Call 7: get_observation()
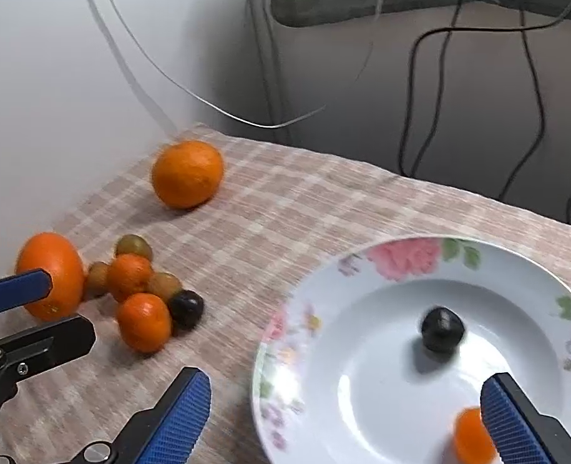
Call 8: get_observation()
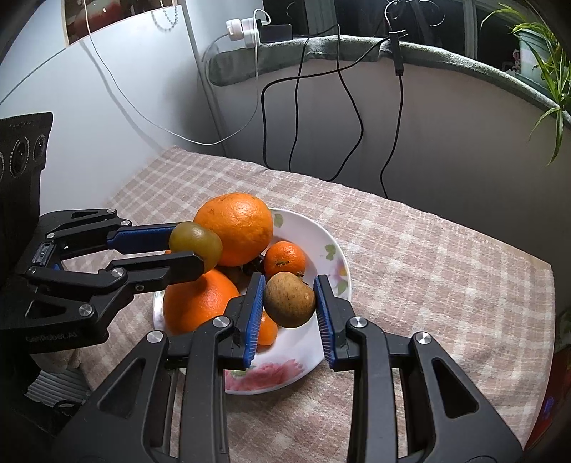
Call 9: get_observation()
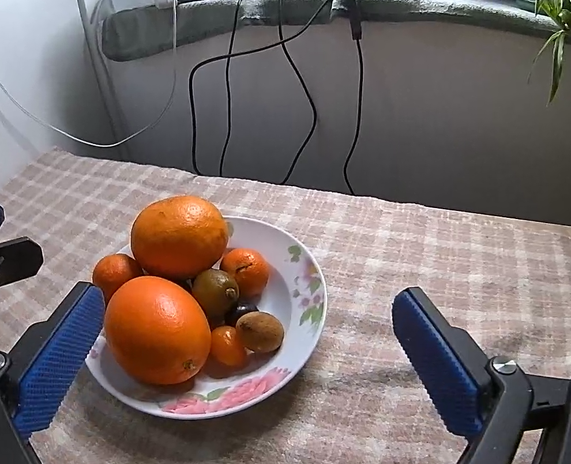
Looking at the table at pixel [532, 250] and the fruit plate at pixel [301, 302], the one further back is the table.
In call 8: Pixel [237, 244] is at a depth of 16.2 cm.
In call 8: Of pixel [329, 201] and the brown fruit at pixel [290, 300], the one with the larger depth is pixel [329, 201].
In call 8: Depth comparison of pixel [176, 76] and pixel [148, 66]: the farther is pixel [176, 76].
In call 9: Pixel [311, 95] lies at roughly 45.2 cm from the camera.
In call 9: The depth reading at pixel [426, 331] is 8.8 cm.
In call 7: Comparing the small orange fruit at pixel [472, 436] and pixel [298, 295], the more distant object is pixel [298, 295].
